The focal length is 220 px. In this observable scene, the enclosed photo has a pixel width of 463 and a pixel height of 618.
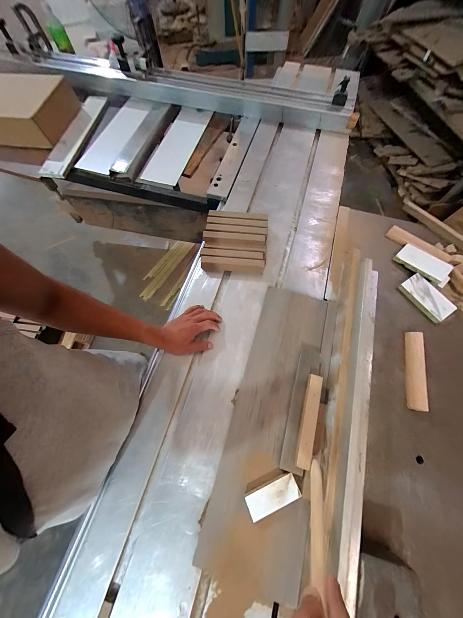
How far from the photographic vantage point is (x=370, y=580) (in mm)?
346

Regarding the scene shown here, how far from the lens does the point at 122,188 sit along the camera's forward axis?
32.91 inches

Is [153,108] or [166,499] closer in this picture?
[166,499]

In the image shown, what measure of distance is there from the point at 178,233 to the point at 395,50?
1943 millimetres

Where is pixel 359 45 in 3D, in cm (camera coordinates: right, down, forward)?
(94.3, -193.5, 159.3)

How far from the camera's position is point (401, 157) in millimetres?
1614

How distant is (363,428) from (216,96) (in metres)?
1.232

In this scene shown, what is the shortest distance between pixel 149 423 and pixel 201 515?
20.0 centimetres

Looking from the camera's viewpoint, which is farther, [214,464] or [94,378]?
[214,464]

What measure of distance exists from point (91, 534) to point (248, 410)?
1.200 ft

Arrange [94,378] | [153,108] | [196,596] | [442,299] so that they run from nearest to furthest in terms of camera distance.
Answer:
[94,378] < [196,596] < [442,299] < [153,108]

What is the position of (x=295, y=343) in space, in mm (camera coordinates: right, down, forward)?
(155, 84, 521)

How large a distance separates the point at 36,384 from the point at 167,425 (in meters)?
0.338

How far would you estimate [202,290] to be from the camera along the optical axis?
0.604m

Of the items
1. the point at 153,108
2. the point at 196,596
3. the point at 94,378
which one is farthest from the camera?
the point at 153,108

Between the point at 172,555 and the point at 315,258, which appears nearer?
the point at 172,555

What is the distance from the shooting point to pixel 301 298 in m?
0.572

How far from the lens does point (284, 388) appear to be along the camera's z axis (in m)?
0.481

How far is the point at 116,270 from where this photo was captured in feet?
5.335

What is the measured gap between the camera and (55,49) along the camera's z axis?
101.4 cm

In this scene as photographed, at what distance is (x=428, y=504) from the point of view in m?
0.431

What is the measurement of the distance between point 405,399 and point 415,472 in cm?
14.0

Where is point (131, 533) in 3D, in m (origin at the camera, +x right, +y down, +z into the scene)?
(-0.193, 0.429, 0.415)
